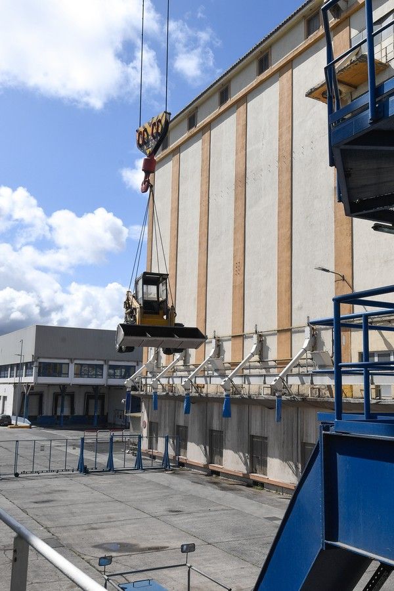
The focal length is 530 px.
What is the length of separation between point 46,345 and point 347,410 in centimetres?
4828

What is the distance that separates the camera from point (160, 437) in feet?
100

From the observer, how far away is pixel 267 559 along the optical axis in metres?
5.11

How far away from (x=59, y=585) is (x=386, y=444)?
360 inches

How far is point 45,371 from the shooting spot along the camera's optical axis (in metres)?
61.2

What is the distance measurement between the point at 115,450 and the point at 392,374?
107ft

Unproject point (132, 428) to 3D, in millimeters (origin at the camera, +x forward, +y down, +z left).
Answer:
(36594, 9230, 4490)

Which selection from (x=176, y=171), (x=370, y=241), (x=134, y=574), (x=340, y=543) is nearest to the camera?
(x=340, y=543)

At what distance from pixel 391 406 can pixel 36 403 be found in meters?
56.7

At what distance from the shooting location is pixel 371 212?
666cm

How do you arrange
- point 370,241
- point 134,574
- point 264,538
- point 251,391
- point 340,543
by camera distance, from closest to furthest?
point 340,543 < point 134,574 < point 264,538 < point 370,241 < point 251,391

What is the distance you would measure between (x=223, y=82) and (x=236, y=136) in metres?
3.67

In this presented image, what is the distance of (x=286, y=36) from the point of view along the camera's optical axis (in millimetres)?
24969

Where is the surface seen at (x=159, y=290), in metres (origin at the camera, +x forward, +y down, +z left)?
(17.67, -0.17, 1.24)

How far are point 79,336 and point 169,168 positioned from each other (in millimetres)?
34488

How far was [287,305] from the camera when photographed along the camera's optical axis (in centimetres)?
2334

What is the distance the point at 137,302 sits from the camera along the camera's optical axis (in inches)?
690

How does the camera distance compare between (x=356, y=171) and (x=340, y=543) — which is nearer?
(x=340, y=543)

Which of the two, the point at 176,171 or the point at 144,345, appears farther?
the point at 176,171

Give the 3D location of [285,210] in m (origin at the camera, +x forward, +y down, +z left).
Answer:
(23.84, -3.85, -3.99)

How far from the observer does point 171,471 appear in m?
26.7

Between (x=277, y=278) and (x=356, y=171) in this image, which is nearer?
(x=356, y=171)

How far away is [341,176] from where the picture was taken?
20.0 ft
